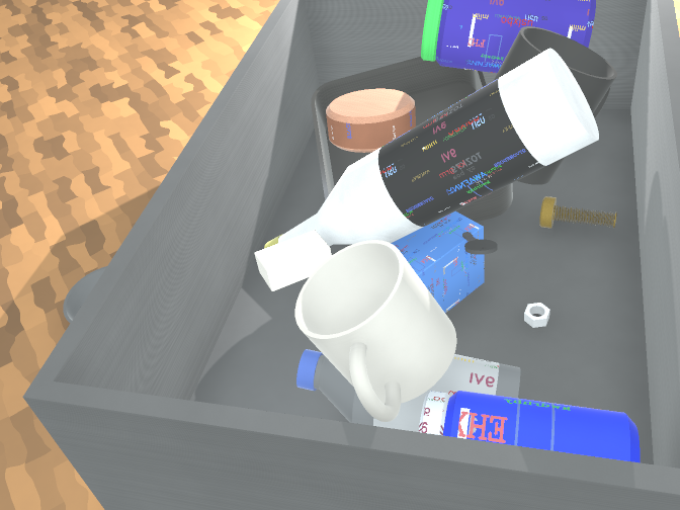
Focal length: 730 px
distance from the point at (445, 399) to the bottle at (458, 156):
18.6 centimetres
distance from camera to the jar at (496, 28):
68.5 centimetres
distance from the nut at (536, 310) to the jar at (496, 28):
26.4 centimetres
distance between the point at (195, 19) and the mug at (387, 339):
94.3 centimetres
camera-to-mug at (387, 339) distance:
44.2 centimetres
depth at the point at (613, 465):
35.9 centimetres
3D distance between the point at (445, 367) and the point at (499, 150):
16.8 centimetres
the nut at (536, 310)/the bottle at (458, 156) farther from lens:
the nut
